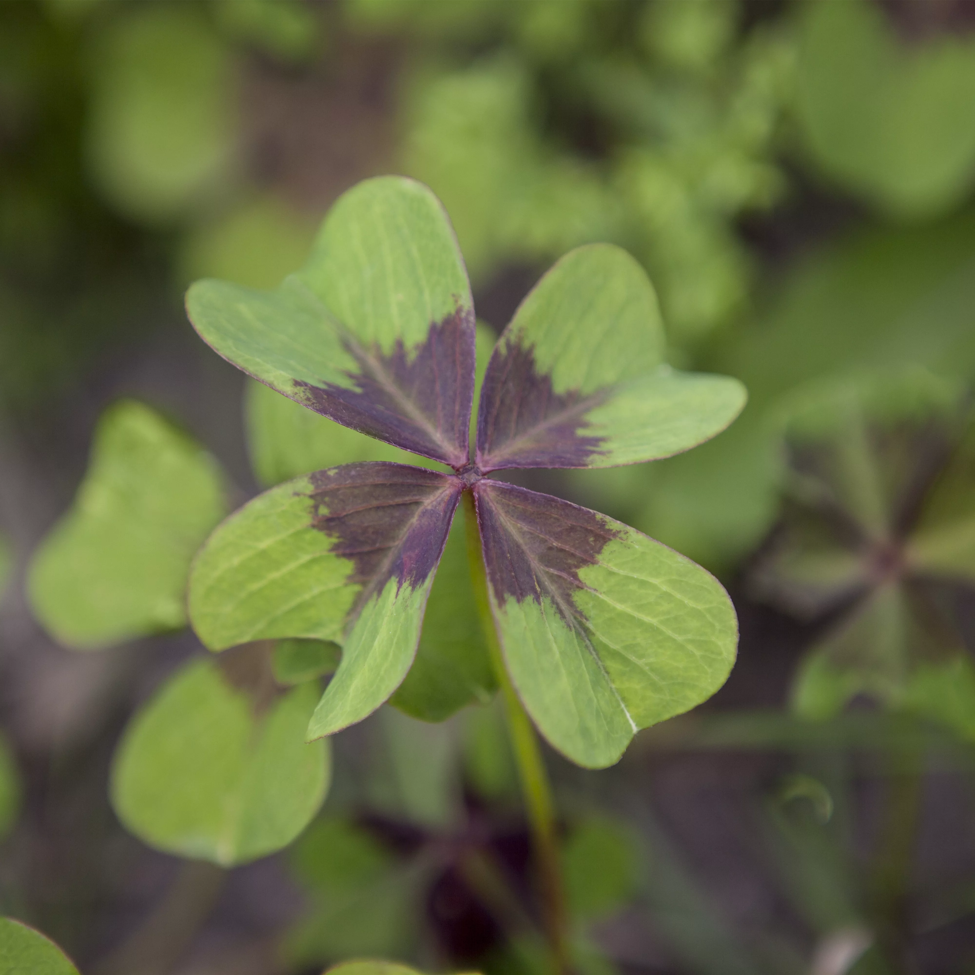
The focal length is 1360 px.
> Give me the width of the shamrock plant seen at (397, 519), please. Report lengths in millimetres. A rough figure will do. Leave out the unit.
64
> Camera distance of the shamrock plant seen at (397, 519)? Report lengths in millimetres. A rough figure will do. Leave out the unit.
159
